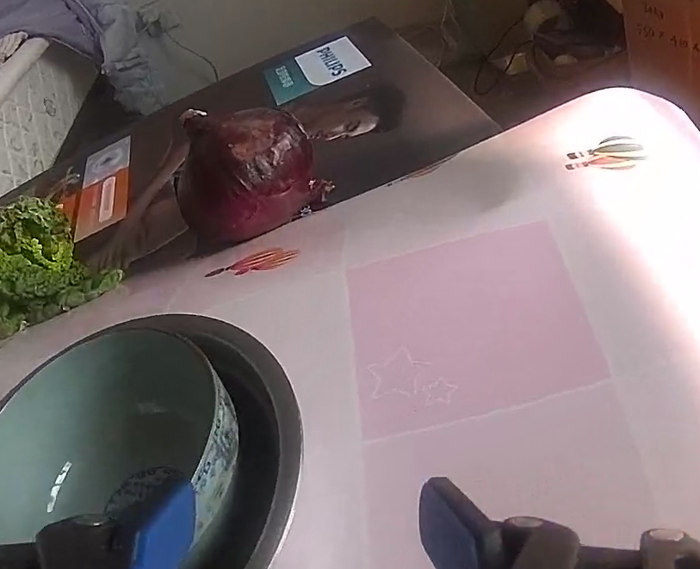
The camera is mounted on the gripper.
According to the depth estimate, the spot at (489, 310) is twenty-six centimetres from the camera.
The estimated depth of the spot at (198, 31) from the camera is one hundred fifty-four centimetres.
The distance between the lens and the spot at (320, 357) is twenty-eight centimetres.
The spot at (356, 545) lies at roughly twenty-one centimetres from the camera.
